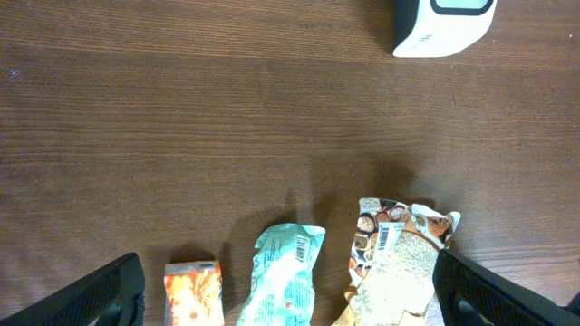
Q: Pixel (501, 112) further away than pixel (360, 220)?
A. Yes
B. No
A: A
Q: What's the distance from my viewpoint to pixel (507, 142)?
A. 253.7 cm
B. 38.9 cm
C. 135.7 cm
D. 72.6 cm
A: B
Q: Report the depth value at pixel (291, 190).
A. 20.5 cm
B. 13.0 cm
C. 8.3 cm
D. 32.4 cm
A: D
Q: does pixel (135, 119) sit closer to the lens than pixel (507, 52) does
A. No
B. Yes
A: B
